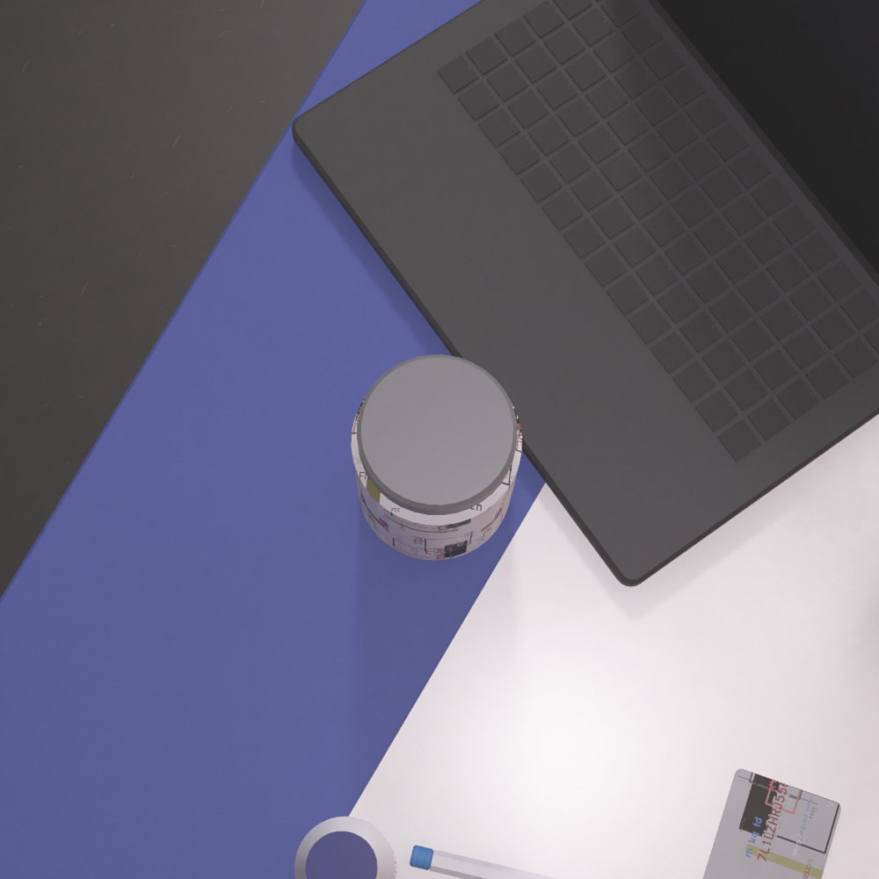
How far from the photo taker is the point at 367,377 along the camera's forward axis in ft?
2.890

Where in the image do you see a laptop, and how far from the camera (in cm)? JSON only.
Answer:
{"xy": [635, 238], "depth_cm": 88.6}

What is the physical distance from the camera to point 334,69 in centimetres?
92.3

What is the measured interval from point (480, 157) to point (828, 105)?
0.597 ft

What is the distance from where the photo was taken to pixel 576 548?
0.858 metres

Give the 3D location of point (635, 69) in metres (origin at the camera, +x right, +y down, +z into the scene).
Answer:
(0.105, -0.199, 0.910)

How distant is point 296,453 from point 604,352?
16.6cm

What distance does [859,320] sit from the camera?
87.6 centimetres

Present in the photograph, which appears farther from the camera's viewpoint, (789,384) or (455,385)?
(789,384)

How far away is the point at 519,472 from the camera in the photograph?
86.9cm

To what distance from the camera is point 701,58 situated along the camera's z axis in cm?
90.7

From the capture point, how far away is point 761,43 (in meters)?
0.852

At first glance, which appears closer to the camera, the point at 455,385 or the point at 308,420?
the point at 455,385

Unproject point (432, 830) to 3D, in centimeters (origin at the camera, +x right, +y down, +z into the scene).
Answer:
(-0.4, 19.0, 82.3)

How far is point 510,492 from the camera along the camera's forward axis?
2.621 ft

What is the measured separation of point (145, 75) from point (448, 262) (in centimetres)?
104.3

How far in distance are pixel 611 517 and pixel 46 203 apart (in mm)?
1104
